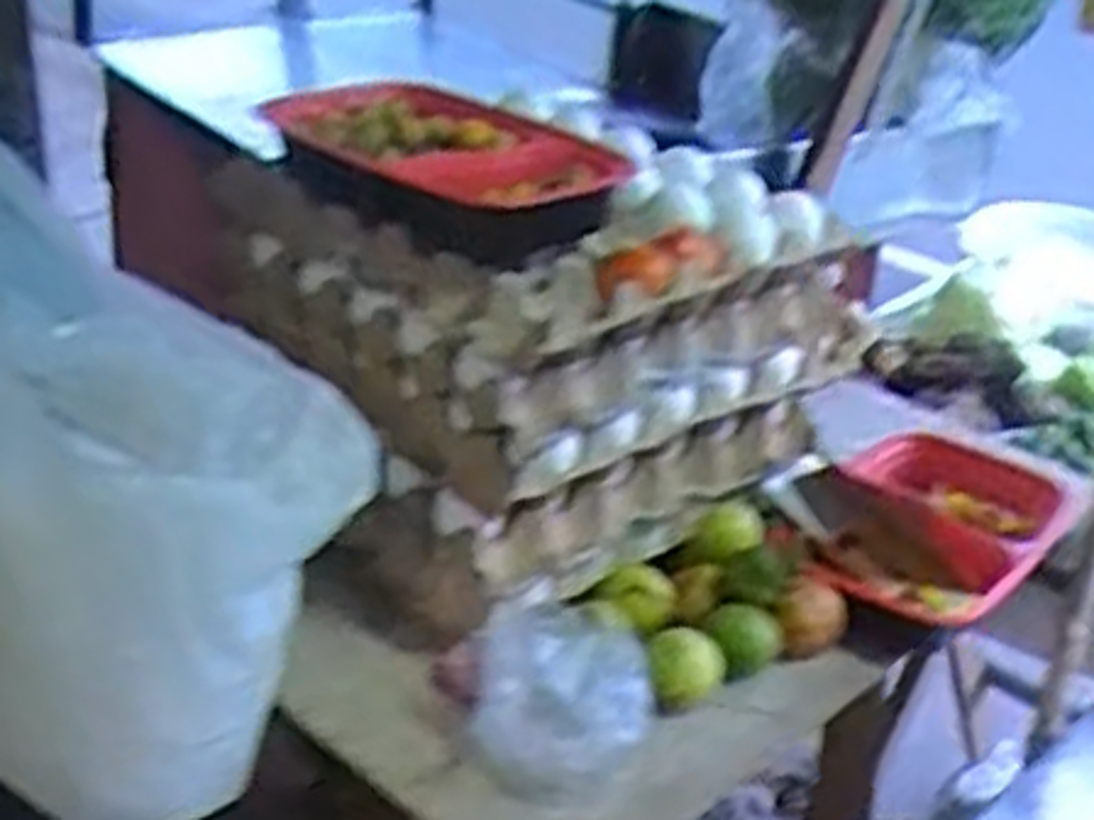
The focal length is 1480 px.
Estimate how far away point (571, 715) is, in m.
0.758
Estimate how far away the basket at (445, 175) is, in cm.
90.1
